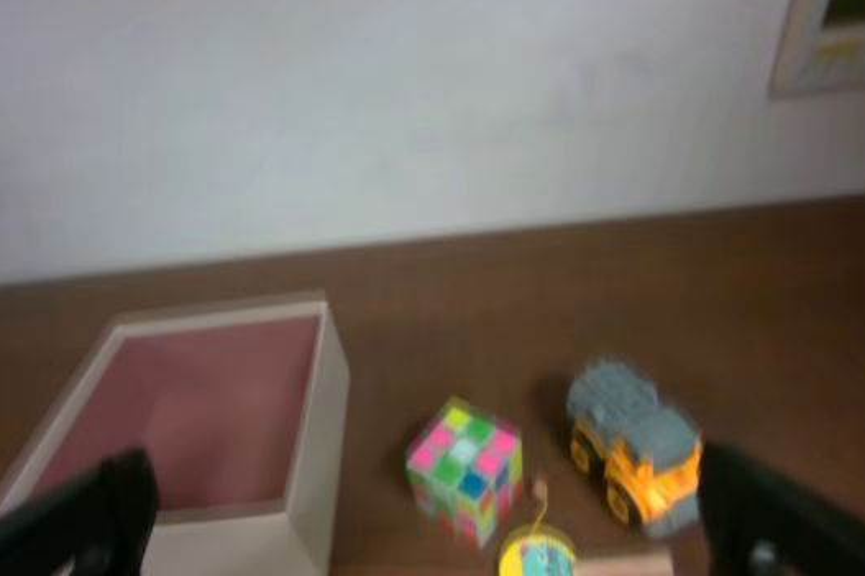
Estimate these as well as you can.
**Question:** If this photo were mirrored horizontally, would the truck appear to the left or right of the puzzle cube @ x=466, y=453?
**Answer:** Left.

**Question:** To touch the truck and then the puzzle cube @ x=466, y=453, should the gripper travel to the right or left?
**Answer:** Left.

